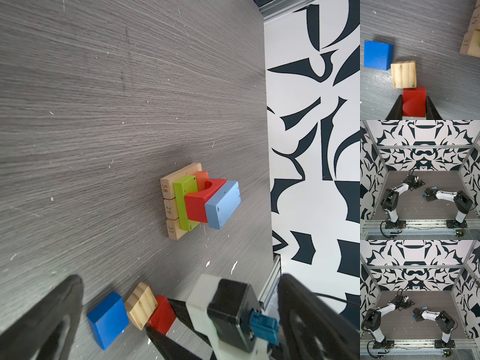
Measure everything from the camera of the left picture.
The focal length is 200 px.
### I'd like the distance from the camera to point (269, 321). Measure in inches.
5.5

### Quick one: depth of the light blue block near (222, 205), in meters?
0.220

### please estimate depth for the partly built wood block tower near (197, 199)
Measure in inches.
9.0

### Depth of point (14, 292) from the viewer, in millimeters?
141

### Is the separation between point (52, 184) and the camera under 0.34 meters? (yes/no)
yes

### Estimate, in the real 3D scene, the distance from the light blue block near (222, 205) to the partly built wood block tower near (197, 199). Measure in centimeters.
2.8

